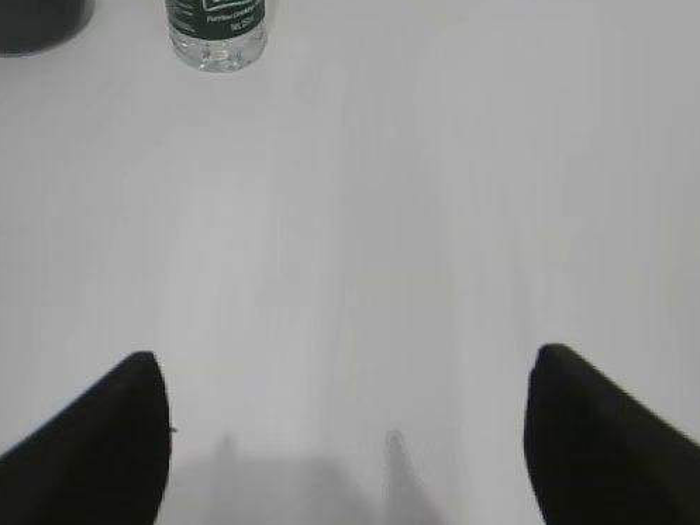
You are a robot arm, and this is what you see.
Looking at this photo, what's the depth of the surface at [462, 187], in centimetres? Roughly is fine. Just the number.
37
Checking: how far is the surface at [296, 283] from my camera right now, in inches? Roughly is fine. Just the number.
13
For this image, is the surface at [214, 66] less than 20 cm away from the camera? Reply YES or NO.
NO
